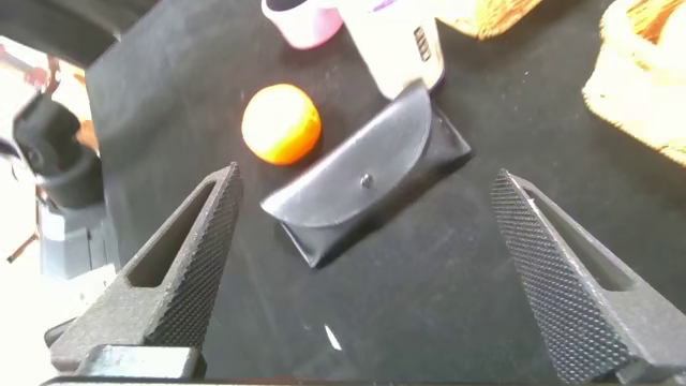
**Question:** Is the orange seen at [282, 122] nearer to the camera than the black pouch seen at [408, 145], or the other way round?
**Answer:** The black pouch

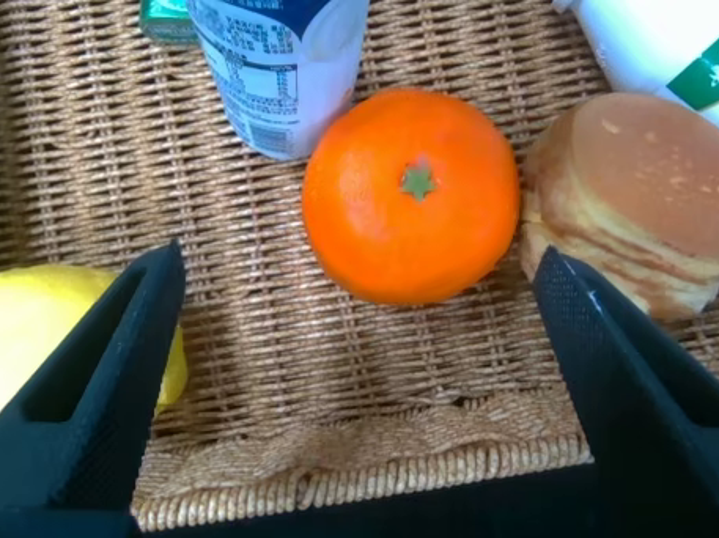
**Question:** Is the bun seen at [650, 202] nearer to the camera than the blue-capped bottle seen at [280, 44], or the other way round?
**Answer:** The blue-capped bottle

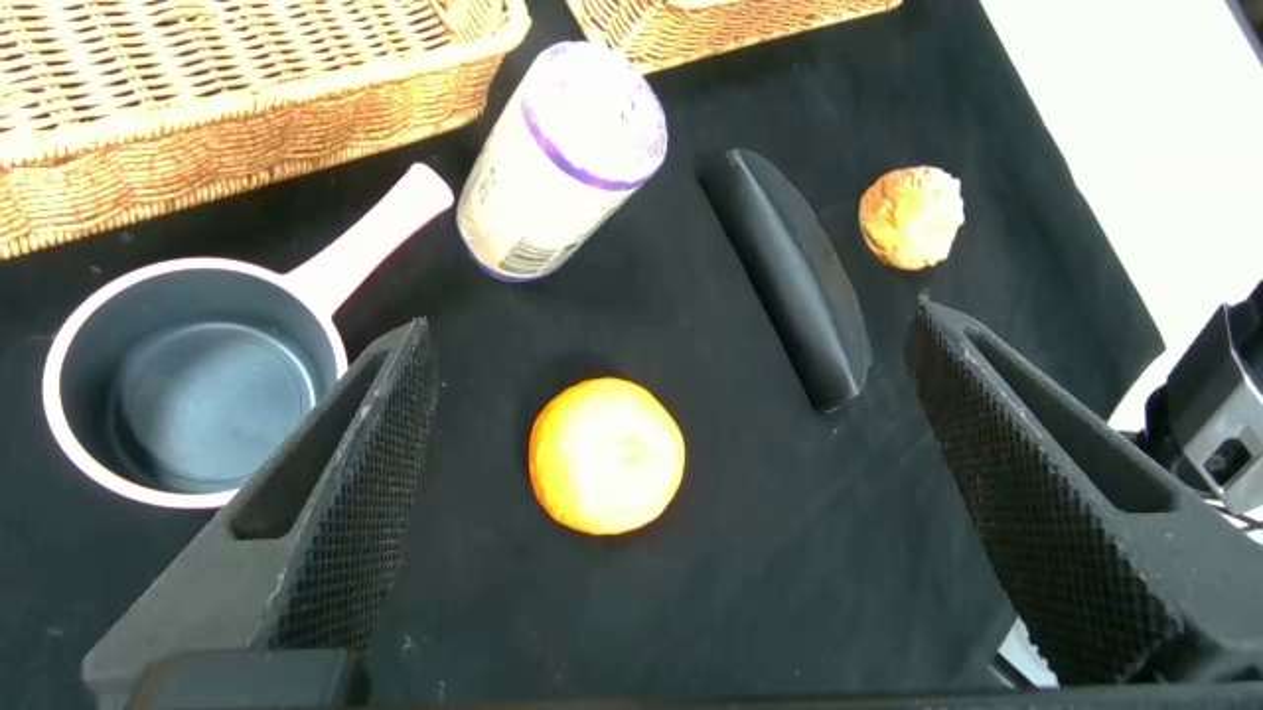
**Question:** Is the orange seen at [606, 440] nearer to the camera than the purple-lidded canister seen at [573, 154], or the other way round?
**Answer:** The purple-lidded canister

